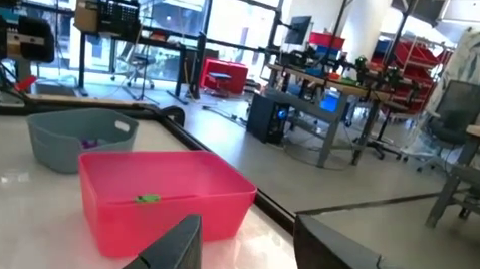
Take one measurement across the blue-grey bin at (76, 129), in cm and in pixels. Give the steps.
True size: about 16.1 cm
Edge pixels: (32, 145), (134, 135)
Apparent size = sqrt((134 - 32)^2 + (145 - 135)^2) = 102 px
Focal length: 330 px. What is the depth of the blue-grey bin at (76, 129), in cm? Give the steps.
Distance = focal length * true size / apparent size = 330 * 16.1 / 102 = 52.1 cm
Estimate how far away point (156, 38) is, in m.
4.219
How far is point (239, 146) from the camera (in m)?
3.566
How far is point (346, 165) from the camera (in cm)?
378.2
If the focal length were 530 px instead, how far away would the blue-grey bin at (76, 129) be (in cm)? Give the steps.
Distance = focal length * true size / apparent size = 530 * 16.1 / 102 = 83.7 cm
